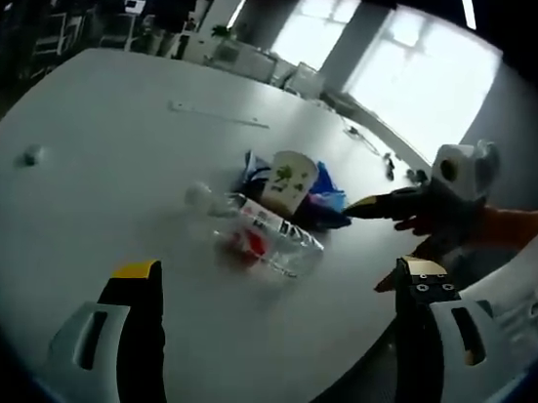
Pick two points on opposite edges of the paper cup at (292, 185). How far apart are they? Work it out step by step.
Physical span: about 6.0 cm
Edges: (270, 172), (306, 194)
Span in pixels = sqrt((306 - 270)^2 + (194 - 172)^2) = 42 px
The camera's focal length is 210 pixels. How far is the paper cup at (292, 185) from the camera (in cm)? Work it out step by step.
Depth = focal length * physical span / span in pixels = 210 * 6.0 / 42 = 30.0 cm
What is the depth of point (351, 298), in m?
0.25
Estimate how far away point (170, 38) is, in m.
1.91
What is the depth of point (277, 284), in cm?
22.7
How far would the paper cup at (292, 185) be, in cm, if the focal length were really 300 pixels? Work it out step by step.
Depth = focal length * physical span / span in pixels = 300 * 6.0 / 42 = 42.9 cm
